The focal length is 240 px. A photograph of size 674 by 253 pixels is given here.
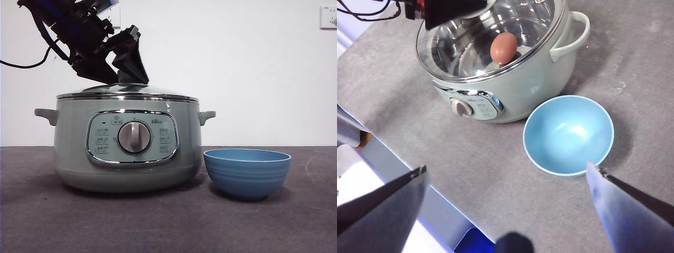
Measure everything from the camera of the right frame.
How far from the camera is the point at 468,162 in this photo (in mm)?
415

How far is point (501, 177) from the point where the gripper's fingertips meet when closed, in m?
0.26

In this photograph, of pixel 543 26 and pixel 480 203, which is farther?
pixel 543 26

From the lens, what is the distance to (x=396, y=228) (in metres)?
0.10

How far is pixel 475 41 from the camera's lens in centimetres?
45.9

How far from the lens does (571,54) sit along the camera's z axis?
36.1cm

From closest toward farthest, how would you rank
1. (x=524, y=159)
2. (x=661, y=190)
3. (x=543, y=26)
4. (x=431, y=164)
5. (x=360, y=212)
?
(x=360, y=212)
(x=661, y=190)
(x=524, y=159)
(x=543, y=26)
(x=431, y=164)

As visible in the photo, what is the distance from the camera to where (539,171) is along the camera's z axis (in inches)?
14.46

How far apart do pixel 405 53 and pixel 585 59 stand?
460 millimetres

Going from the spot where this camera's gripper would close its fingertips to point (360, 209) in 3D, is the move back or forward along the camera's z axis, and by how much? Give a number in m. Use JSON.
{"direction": "back", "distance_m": 0.052}

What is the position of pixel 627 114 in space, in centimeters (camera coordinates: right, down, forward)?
(18.0, -1.8, 36.5)

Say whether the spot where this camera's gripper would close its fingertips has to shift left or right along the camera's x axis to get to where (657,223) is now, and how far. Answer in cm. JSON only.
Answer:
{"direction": "right", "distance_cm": 5.1}

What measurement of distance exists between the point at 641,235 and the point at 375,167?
54.4 centimetres

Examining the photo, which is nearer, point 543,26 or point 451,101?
point 451,101

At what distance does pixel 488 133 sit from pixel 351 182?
1.011ft

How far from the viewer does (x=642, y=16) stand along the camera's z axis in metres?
0.44

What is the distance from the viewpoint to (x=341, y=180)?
0.50 metres

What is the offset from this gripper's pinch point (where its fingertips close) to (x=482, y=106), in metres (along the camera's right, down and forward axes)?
(-0.040, -0.054, 0.213)

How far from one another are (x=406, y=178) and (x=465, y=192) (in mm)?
295

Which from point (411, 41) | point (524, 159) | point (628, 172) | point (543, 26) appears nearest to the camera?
point (628, 172)

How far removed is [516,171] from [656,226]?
0.30 metres

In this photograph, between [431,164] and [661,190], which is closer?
[661,190]

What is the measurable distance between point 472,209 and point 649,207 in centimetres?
32.2

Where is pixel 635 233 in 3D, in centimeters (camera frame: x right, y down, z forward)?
(4.9, 4.3, 9.4)

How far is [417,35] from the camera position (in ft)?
1.30

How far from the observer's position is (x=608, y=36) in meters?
0.44

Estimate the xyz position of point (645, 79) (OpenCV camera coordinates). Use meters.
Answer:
(0.217, -0.074, 0.381)
